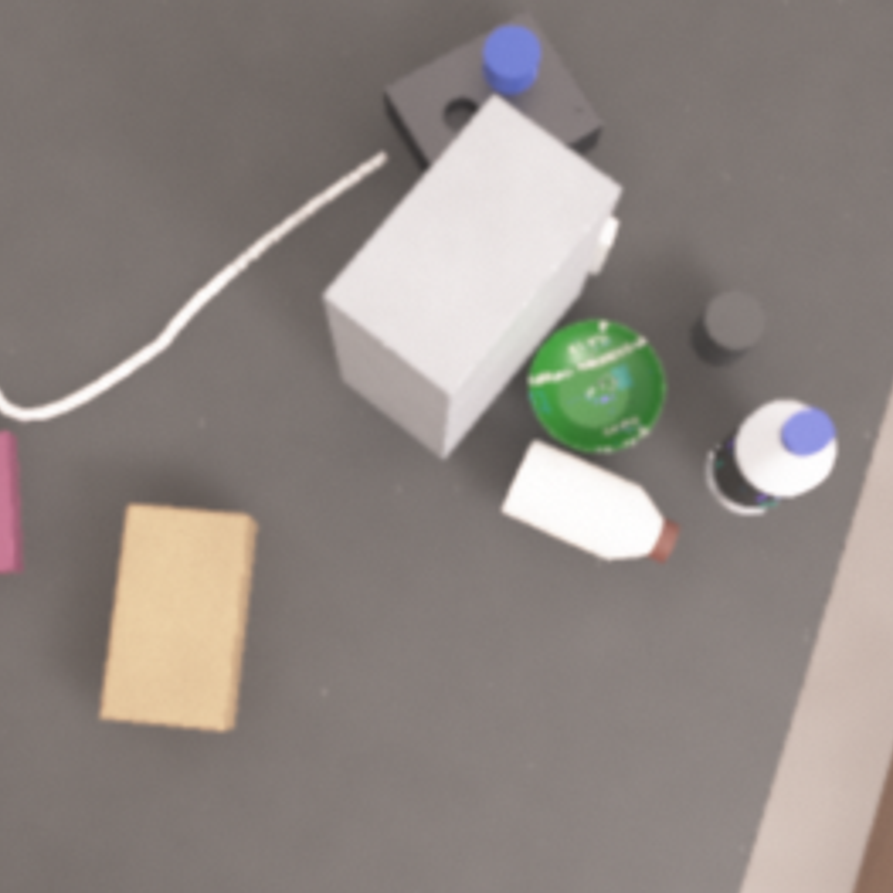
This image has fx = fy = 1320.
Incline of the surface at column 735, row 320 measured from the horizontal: 0°
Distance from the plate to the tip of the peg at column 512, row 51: 26 mm
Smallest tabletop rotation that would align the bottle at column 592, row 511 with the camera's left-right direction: 24°
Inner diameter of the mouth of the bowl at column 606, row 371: 95 mm
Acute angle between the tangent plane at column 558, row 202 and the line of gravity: 90°
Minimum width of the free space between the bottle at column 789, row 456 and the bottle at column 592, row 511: 41 mm
